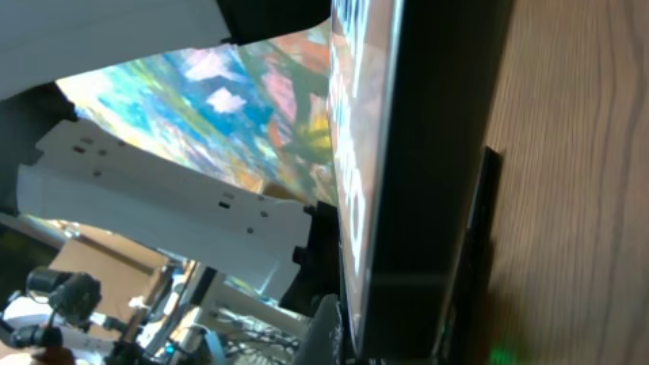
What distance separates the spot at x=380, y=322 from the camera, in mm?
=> 62 mm
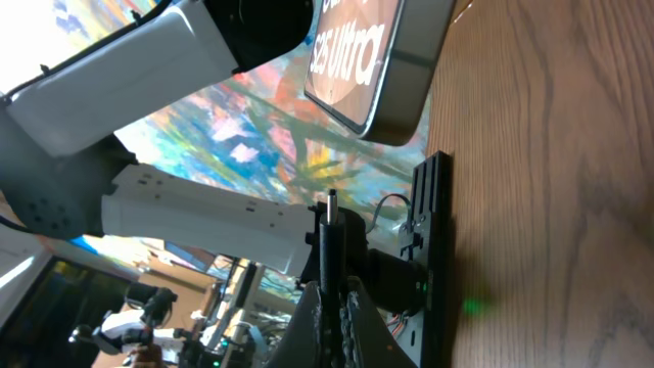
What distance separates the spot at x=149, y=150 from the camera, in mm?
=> 1505 mm
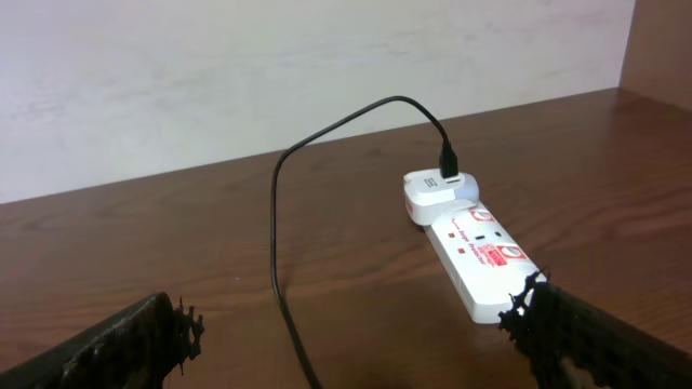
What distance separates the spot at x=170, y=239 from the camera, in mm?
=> 432 mm
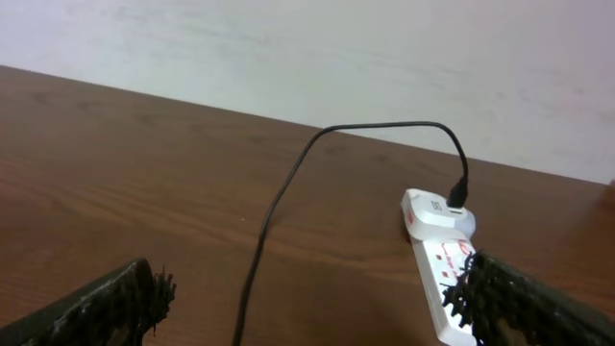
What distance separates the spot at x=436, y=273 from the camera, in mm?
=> 298 mm
